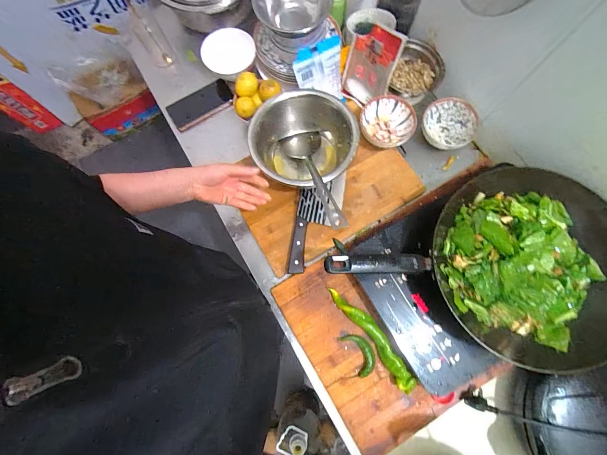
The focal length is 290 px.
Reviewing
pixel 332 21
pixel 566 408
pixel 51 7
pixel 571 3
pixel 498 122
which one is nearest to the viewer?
pixel 571 3

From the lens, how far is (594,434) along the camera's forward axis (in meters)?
0.468

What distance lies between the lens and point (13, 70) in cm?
119.9

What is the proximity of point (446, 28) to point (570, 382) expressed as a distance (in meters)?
0.701

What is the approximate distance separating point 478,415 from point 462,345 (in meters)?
0.189

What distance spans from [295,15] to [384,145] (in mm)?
347

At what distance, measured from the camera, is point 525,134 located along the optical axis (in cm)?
57.3

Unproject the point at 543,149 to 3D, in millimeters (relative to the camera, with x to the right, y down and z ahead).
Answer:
(466, -152, 560)

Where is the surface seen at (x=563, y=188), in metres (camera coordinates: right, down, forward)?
(0.440, -0.066, 0.488)

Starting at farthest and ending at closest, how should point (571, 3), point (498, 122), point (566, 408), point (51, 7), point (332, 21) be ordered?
point (51, 7)
point (332, 21)
point (498, 122)
point (566, 408)
point (571, 3)

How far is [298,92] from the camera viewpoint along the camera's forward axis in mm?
599

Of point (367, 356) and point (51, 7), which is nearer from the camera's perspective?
point (367, 356)

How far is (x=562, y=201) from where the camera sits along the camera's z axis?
49.6cm

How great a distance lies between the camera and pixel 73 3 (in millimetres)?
1136

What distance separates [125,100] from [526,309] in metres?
1.743

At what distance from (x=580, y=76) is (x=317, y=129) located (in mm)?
460

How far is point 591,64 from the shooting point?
1.438 feet

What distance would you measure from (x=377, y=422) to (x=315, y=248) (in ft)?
1.132

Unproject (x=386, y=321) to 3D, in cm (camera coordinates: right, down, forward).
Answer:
(15.4, 17.5, 53.5)

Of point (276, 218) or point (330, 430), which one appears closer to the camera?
point (276, 218)

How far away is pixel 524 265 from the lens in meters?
0.475

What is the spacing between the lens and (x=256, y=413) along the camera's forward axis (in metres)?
1.201

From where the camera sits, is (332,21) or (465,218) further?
(332,21)
